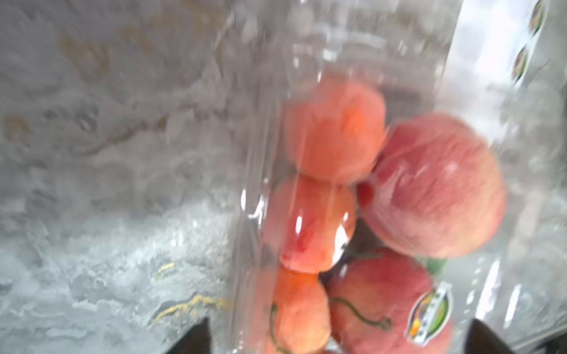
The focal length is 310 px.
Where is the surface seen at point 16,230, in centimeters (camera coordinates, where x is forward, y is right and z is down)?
(13.6, -9.8, 1.8)

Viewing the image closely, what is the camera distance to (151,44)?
12.8 cm

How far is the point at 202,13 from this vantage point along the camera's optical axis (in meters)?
0.129

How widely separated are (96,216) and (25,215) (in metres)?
0.021

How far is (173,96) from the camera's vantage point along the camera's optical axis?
0.135 m

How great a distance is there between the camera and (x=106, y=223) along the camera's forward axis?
0.143m

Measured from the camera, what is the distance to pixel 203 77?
13.6 centimetres

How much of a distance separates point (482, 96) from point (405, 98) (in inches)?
2.40

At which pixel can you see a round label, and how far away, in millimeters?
(427,312), 138 millimeters

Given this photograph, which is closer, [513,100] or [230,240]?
[230,240]

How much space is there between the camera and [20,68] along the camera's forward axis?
12.1cm

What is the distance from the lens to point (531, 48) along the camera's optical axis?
0.583 ft

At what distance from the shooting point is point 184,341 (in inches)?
3.61

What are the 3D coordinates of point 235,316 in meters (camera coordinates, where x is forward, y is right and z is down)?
(0.173, -0.023, 0.069)

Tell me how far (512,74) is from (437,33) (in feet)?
0.229

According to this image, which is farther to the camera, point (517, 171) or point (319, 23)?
point (517, 171)

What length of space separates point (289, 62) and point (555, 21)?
0.630 feet

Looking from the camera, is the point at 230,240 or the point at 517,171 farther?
the point at 517,171
